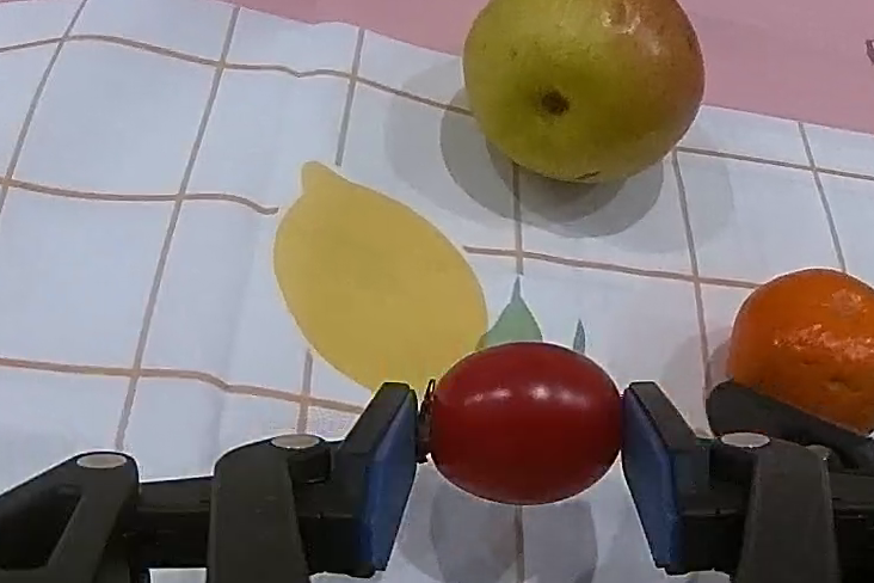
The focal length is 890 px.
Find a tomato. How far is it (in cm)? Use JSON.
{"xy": [527, 422], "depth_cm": 14.5}
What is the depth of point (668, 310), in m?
0.230
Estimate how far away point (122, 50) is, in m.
0.233
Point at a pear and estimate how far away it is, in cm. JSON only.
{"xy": [580, 55], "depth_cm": 21.3}
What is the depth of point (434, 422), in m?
0.151
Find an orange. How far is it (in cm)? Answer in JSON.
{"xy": [812, 342], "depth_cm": 19.3}
